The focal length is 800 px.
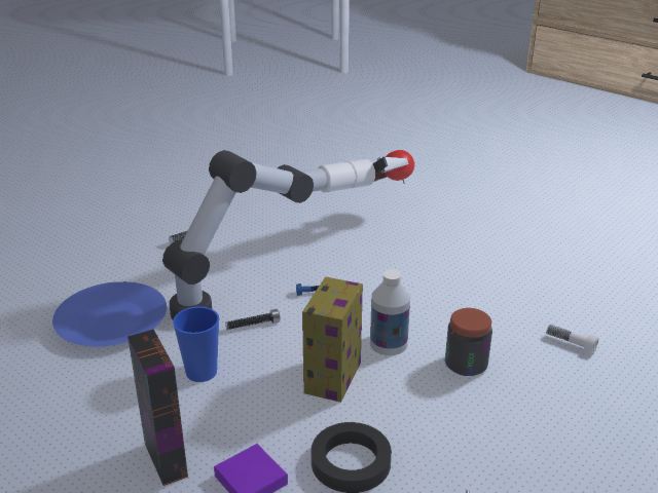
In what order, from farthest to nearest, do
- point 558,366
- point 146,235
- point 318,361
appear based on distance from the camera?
point 146,235 > point 558,366 > point 318,361

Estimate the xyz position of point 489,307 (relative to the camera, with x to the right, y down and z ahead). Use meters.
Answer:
(0.301, 0.114, 1.502)

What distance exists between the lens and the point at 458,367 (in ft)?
4.340

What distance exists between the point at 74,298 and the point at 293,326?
1.361 feet

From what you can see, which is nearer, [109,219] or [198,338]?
[198,338]

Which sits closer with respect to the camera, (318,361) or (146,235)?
(318,361)

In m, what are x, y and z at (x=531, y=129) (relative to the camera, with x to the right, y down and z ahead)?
(0.563, -0.325, 2.240)

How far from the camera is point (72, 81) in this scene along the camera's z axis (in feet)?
8.465

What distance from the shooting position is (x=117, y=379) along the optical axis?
132.5cm

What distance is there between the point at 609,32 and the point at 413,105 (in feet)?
2.065

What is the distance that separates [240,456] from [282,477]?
0.073 m

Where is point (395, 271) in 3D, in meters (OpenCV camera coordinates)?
(0.111, 0.042, 1.341)

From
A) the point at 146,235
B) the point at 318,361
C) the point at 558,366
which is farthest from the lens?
the point at 146,235

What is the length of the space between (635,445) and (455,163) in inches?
39.33

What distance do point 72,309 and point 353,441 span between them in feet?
1.980

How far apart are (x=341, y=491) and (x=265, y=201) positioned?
887 millimetres

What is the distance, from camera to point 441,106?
2.395 m

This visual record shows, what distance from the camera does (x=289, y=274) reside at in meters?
1.599

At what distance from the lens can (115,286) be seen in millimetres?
1533

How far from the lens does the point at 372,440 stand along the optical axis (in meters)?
1.173

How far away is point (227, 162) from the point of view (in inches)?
54.57

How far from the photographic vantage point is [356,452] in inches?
46.63
